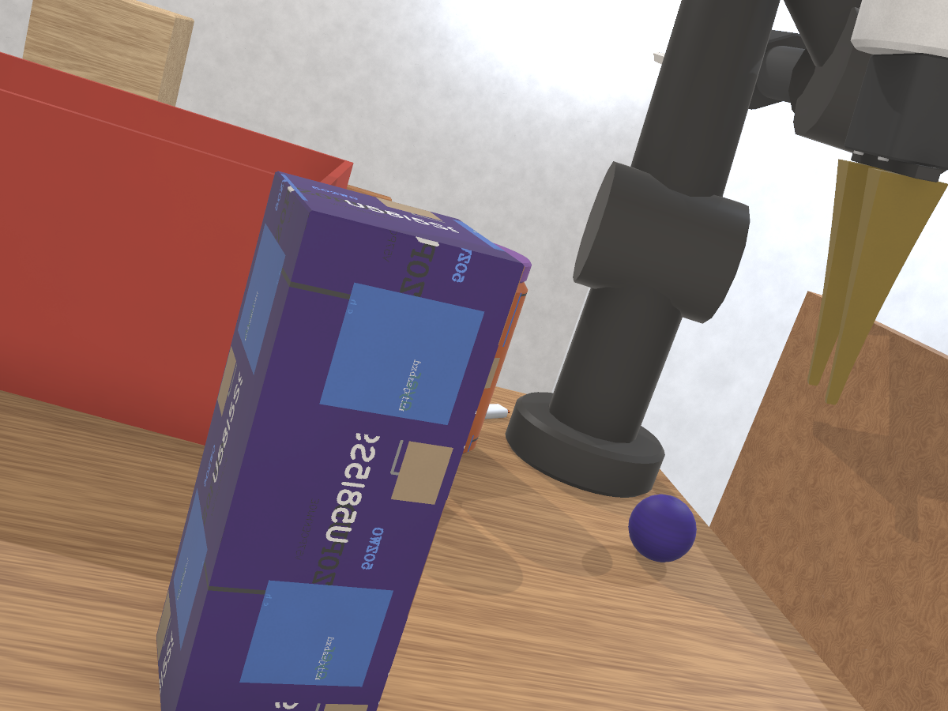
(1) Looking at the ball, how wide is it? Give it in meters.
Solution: 0.043
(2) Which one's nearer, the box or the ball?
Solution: box
